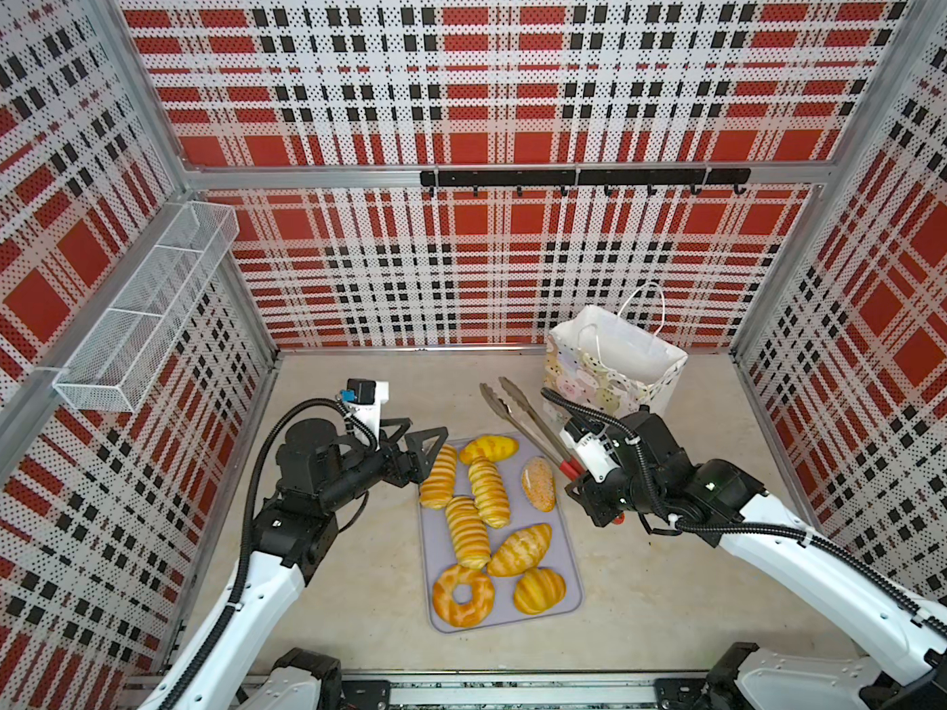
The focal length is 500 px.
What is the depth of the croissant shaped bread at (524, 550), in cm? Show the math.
True size ≈ 12.7 cm
Opposite edges: (499, 575), (549, 525)
Size in the image = √((549 − 499)² + (575 − 525)²) = 71 px
Distance = focal length × true size / size in the image = 500 × 12.7 / 71 = 89.4 cm
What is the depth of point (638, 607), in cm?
84.9
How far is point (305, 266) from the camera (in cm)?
109.2
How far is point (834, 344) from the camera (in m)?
0.95
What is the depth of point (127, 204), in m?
0.79
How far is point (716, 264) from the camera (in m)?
1.09
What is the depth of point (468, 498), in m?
0.95
